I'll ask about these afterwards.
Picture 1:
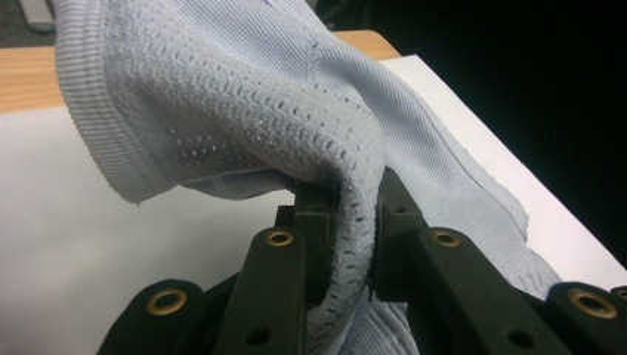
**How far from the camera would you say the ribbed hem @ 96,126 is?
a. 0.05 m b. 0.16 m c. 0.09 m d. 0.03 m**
c

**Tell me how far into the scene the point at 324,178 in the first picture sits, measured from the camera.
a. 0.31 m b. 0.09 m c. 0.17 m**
b

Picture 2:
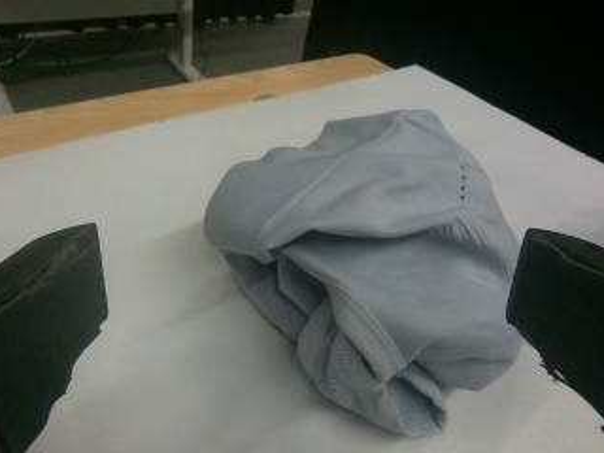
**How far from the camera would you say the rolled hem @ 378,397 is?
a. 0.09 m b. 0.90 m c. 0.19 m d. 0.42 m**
c

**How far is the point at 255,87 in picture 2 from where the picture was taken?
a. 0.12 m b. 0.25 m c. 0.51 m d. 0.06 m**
c

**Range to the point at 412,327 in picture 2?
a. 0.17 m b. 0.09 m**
a

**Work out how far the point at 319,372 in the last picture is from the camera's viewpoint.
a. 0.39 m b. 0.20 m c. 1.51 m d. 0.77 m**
b

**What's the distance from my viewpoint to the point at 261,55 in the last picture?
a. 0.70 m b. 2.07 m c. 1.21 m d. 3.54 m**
b

